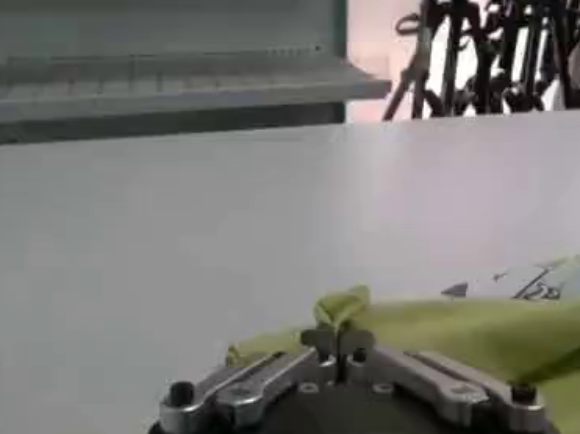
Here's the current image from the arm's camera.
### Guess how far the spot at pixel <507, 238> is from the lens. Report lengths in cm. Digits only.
36.0

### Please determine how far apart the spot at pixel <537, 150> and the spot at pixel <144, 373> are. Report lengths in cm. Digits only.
46.0

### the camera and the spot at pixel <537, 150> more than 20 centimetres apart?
yes

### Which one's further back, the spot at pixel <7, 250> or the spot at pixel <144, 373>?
spot at pixel <7, 250>

